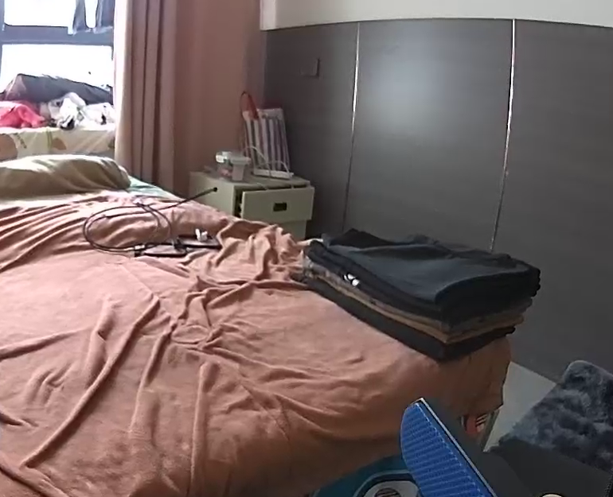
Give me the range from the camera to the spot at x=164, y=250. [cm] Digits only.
101.9
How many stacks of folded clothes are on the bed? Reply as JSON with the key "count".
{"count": 1}
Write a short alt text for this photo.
A bedroom with folded dark clothes on the corner of a bed and a small nightstand against the far wall.
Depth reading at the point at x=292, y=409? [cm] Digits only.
49.3
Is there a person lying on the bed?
No, nobody is on it.
